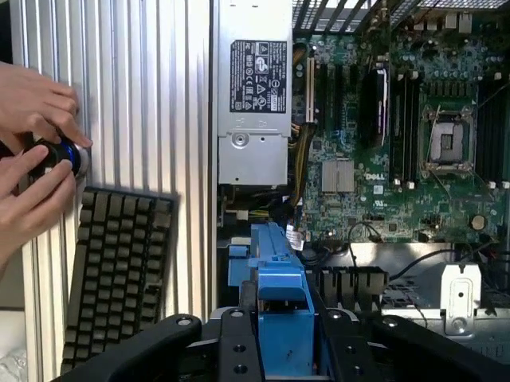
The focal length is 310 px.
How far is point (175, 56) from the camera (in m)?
0.44
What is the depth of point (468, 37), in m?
0.43
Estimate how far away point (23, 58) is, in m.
0.44
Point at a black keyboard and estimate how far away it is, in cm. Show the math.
Location: (119, 270)
Endpoints: (73, 279), (161, 291)
Apparent size = sqrt((161 - 73)^2 + (291 - 279)^2) = 89 px
Physical size: about 12.0 cm
Depth = focal length * physical size / apparent size = 310 * 12.0 / 89 = 41.8 cm
